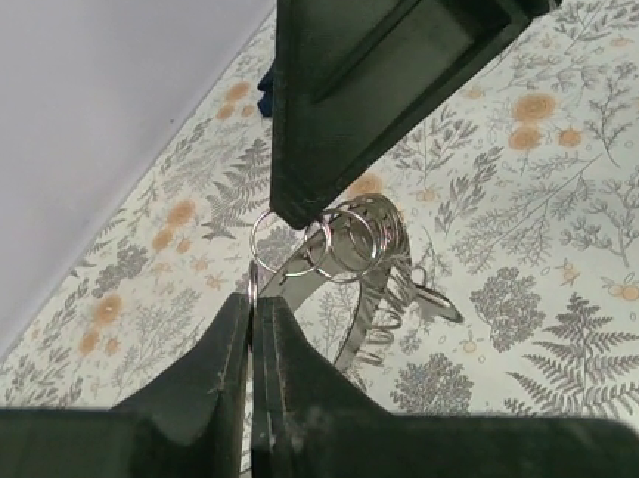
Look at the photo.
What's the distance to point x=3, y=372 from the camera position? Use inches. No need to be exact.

26 inches

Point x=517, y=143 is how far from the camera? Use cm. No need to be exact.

57 centimetres

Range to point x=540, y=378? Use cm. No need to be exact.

43 centimetres

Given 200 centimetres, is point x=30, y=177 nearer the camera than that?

Yes

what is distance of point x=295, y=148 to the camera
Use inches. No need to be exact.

6 inches

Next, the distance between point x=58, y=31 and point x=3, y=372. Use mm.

418 millimetres

